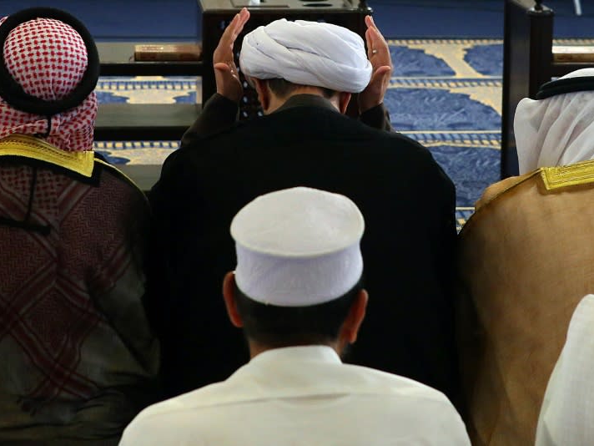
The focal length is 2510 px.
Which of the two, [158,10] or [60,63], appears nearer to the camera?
[60,63]

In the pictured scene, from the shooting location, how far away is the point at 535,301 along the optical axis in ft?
15.3

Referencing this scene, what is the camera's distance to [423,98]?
1296 centimetres

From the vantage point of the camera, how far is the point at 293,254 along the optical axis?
118 inches

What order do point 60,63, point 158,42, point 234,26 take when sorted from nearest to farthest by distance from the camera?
point 60,63 < point 234,26 < point 158,42

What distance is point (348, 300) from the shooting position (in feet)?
10.1

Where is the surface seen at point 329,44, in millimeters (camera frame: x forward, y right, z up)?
(5090, 67, 362)

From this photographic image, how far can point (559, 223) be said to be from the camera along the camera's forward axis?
470cm

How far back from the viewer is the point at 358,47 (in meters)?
5.21

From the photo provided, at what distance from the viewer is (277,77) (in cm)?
508

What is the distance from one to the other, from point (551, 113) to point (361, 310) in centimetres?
209

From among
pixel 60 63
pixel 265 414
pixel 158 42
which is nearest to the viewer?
pixel 265 414

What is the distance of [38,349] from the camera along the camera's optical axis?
4.56 m

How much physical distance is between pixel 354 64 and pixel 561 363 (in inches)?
61.3

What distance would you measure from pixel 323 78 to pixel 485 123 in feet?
23.6

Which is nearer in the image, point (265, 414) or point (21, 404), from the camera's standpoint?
point (265, 414)

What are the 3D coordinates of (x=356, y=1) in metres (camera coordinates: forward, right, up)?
(7.97, 0.19, 0.70)

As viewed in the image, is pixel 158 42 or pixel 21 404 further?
pixel 158 42

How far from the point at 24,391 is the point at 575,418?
1.33 meters

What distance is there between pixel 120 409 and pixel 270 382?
180 cm

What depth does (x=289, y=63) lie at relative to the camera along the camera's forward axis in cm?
500

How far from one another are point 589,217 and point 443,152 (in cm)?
651

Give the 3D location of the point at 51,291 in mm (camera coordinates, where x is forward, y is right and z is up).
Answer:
(4532, -444, -123)
